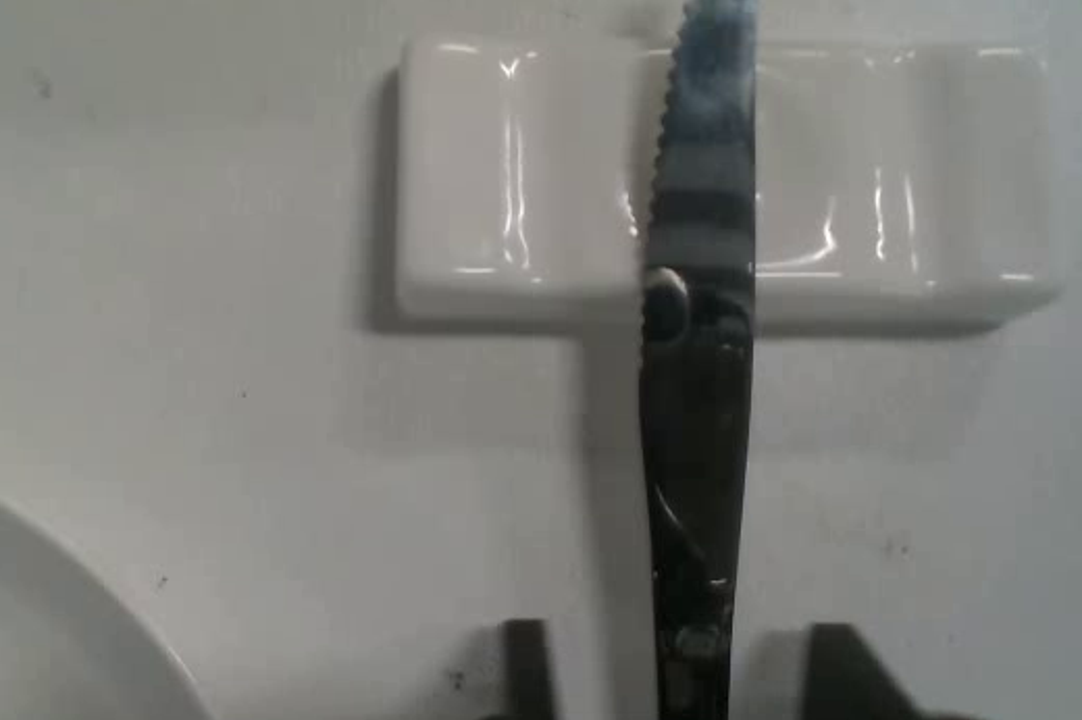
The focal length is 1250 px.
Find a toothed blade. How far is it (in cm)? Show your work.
Pixel: (700, 398)
Endpoints: (642, 429), (748, 432)
Apparent span = sqrt((748 - 642)^2 + (432 - 429)^2) = 106 px
Actual span: about 1.7 cm
Distance = focal length * actual span / apparent span = 1250 * 1.7 / 106 = 20.0 cm
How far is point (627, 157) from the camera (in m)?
0.201
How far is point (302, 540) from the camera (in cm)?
21.0
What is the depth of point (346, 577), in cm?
21.1
